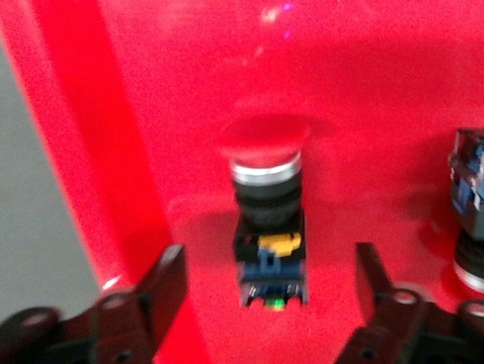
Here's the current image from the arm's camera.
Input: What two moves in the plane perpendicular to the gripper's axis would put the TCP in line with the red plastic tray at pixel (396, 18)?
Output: right 5.1cm and up 10.8cm
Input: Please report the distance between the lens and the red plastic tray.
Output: 15.4cm
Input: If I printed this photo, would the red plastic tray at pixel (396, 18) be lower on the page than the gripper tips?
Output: no
